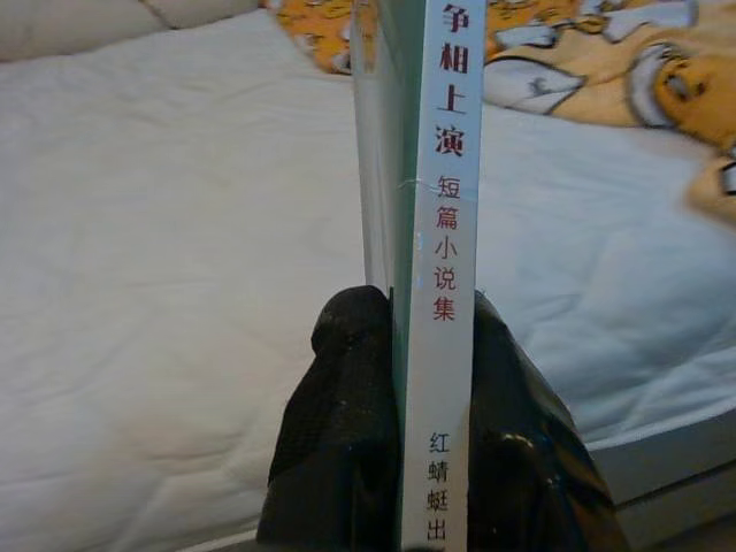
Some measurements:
**Question:** Report the depth value at the surface at (108, 491).
**Answer:** 11.3 inches.

**Question:** What's the length of the vector from the surface at (695, 307) to the surface at (24, 520)?
**Answer:** 19.0 inches.

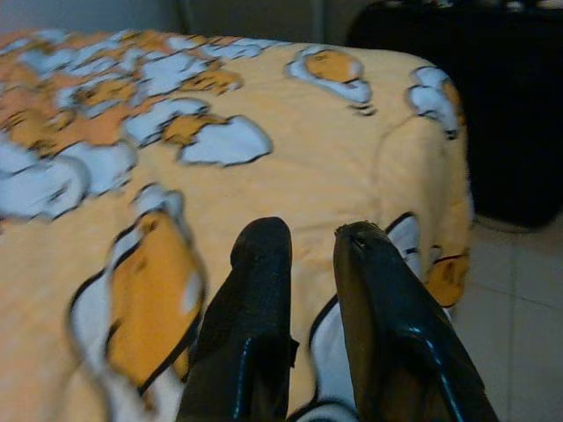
**Question:** Report the depth value at the surface at (147, 151).
**Answer:** 17.9 inches.

**Question:** What's the length of the vector from the surface at (80, 301) to the surface at (147, 151)?
**Answer:** 8.5 inches.

